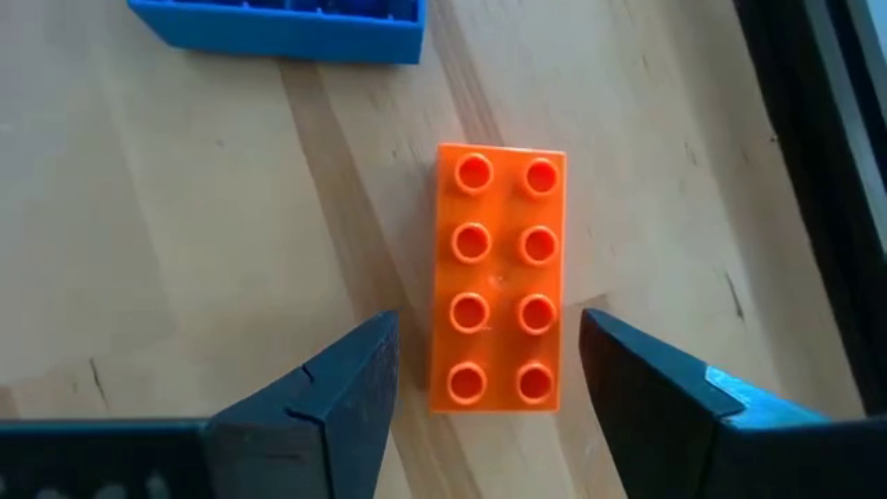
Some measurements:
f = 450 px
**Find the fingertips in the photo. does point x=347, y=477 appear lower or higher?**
lower

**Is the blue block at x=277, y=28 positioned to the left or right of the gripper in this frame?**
left

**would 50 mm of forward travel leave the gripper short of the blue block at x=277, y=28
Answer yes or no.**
no

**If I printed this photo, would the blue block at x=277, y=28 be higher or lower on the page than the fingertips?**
higher

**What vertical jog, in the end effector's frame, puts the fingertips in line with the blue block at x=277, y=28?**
68 mm up

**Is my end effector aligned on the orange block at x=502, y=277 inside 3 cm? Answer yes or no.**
yes

